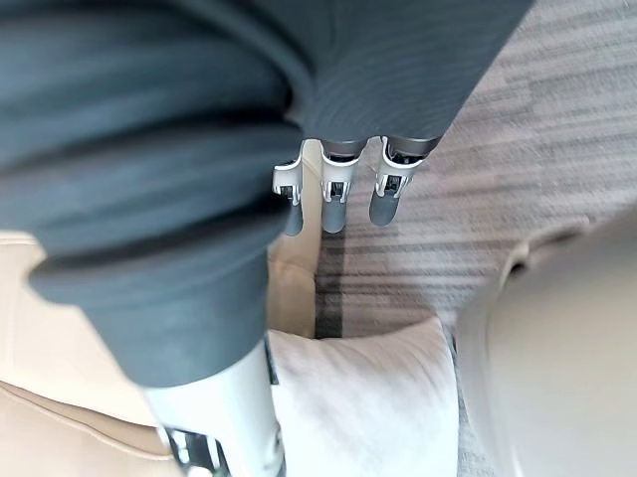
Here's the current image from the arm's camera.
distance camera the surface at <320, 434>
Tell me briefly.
The z-distance from the camera to the surface at <320, 434> is 11.4 inches.
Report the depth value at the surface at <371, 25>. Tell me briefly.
The range from the camera to the surface at <371, 25> is 2.2 inches.
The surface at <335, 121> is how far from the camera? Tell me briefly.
The surface at <335, 121> sits 3.3 inches from the camera.
